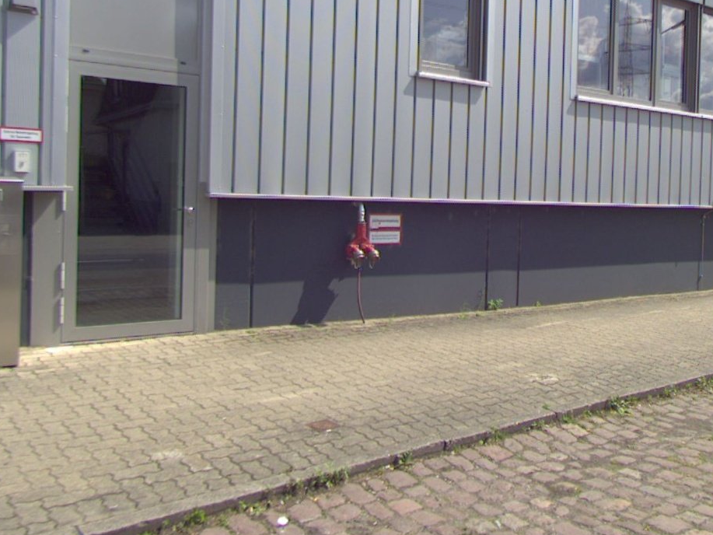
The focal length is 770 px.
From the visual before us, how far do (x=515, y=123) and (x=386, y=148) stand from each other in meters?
1.86

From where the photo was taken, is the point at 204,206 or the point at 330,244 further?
the point at 330,244

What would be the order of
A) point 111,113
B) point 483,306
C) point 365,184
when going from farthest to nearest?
point 111,113 > point 483,306 > point 365,184

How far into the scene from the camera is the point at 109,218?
954 cm

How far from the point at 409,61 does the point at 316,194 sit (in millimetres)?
1723

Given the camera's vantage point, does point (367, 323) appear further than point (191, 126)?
Yes

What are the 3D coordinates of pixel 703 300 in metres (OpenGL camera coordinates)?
(4.81, -0.45, -10.36)

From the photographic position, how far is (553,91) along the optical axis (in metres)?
9.08

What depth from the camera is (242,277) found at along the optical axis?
739 centimetres

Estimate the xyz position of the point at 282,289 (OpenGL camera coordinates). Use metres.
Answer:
(-0.70, -0.20, -7.60)

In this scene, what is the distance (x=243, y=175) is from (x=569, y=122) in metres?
4.35

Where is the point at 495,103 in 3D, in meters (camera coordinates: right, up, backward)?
(1.60, 1.80, -8.62)

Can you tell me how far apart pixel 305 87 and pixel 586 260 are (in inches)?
182

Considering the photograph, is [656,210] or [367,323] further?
[656,210]

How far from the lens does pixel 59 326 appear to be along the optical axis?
746cm

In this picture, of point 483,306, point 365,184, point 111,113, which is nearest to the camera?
point 365,184

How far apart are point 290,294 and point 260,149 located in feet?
4.64

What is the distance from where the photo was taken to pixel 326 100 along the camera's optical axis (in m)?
7.46

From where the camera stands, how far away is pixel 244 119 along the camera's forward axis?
7038 millimetres

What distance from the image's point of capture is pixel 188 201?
270 inches

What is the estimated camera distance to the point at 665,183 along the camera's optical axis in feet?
34.1

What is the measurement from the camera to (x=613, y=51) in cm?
1205

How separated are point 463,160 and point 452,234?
2.71 feet
